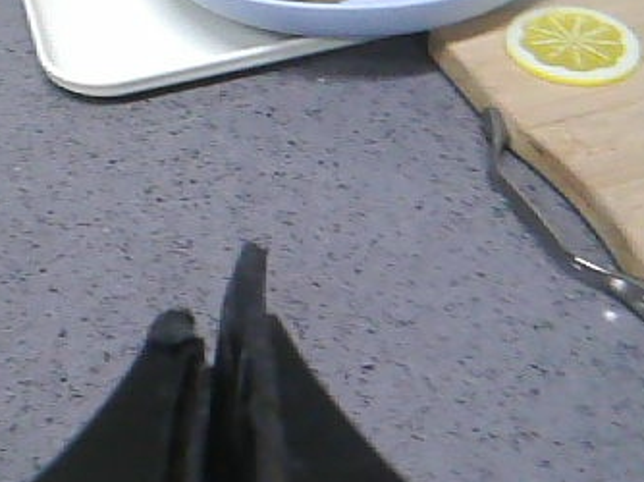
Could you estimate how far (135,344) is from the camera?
1.085 feet

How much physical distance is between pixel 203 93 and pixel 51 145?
0.075 m

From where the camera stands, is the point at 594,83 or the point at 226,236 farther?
the point at 594,83

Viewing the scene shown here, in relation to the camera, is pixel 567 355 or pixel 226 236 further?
pixel 226 236

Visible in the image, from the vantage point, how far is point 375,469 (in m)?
0.087

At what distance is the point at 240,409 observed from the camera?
100 mm

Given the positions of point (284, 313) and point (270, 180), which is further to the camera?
point (270, 180)

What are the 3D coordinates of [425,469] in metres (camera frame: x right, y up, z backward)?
(0.031, -0.070, -0.302)

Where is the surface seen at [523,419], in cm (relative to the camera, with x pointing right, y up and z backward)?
(6.4, -5.6, -31.7)

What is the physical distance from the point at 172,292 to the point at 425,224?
0.103 meters

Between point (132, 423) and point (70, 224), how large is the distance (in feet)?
0.959

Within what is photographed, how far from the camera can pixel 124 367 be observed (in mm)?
323

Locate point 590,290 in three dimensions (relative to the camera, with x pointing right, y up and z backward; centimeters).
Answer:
(9.8, -1.7, -36.2)

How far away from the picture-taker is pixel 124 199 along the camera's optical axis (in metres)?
0.384

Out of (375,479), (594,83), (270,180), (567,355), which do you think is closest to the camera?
(375,479)

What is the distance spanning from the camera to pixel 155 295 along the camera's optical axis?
347mm

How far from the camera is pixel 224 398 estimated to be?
0.361ft

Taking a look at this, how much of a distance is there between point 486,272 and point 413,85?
0.389 feet

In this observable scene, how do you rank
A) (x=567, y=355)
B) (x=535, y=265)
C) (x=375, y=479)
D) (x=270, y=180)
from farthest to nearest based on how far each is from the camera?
(x=270, y=180) → (x=535, y=265) → (x=567, y=355) → (x=375, y=479)

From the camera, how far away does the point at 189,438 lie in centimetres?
9.3

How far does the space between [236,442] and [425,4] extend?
342 millimetres

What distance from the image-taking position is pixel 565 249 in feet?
1.205
